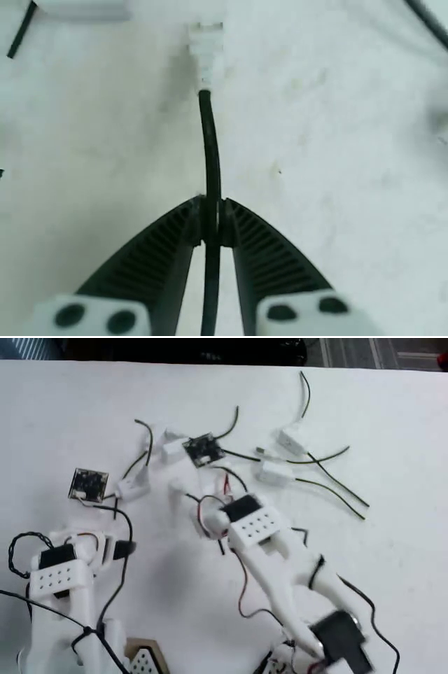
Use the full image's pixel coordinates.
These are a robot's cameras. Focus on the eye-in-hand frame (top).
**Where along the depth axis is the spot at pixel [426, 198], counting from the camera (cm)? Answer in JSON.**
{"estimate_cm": 17.0}

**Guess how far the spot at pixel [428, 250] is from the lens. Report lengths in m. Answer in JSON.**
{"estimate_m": 0.171}

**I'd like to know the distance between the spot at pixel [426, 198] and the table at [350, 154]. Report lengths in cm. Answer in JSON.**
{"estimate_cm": 4.7}

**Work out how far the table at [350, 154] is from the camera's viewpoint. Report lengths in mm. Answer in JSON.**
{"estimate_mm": 169}

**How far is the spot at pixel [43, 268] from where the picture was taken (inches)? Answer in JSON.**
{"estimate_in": 7.0}

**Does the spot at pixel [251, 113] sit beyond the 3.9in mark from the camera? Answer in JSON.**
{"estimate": true}

